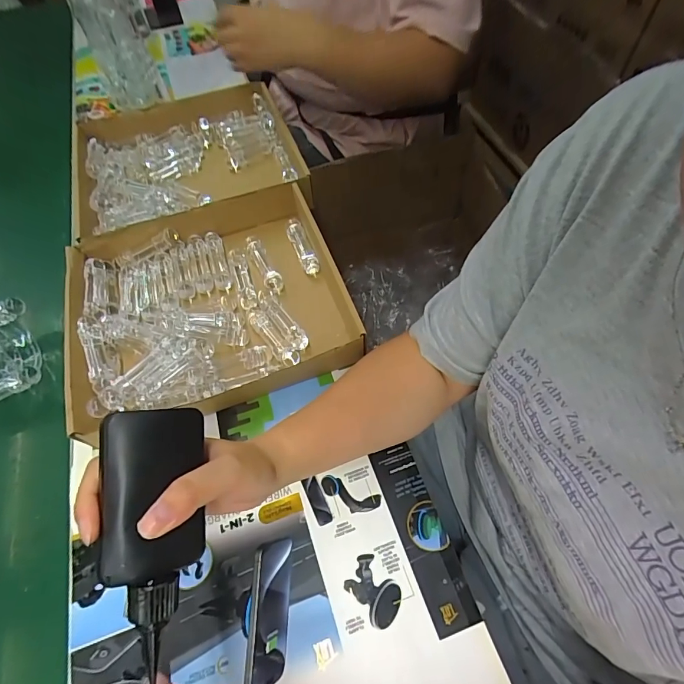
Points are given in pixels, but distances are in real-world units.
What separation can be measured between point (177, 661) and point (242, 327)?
12.86 inches

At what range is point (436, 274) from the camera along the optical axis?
98.9 centimetres

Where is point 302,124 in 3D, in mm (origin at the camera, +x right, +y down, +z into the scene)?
(-82, -451, 840)

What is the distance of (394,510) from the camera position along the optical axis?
386 millimetres

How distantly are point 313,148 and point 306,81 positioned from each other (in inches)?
4.51

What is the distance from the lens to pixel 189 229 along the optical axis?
558mm

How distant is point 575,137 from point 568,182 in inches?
1.12

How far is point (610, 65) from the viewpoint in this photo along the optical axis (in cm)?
100.5

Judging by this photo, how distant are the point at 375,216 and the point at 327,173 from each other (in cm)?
18.3

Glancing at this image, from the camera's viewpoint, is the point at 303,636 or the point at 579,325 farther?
the point at 303,636

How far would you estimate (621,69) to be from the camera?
100.2 centimetres

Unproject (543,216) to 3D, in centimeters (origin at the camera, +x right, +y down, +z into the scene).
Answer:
(13.7, -8.5, 27.6)

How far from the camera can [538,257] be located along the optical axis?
0.288 m

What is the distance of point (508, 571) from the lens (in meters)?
0.430

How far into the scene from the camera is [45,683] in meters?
0.506

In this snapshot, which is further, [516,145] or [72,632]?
[516,145]

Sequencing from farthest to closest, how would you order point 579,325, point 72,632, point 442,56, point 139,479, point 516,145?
1. point 516,145
2. point 442,56
3. point 72,632
4. point 579,325
5. point 139,479

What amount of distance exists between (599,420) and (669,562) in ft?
0.276

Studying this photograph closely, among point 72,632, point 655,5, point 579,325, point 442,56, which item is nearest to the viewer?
point 579,325

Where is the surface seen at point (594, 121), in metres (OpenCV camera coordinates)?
(0.153, -0.134, 0.246)

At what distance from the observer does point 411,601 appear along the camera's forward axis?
1.144 feet

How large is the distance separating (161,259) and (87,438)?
0.260m

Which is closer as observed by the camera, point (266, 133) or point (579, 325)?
point (579, 325)
